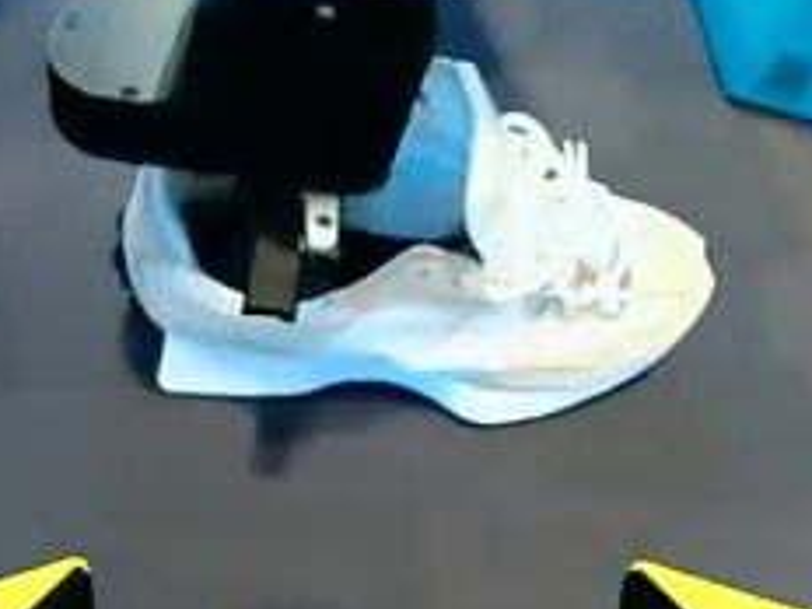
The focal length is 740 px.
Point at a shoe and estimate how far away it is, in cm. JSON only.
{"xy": [579, 285], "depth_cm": 30.7}
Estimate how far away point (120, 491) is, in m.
0.33
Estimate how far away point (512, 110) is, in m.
0.45
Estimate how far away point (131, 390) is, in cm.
35.1
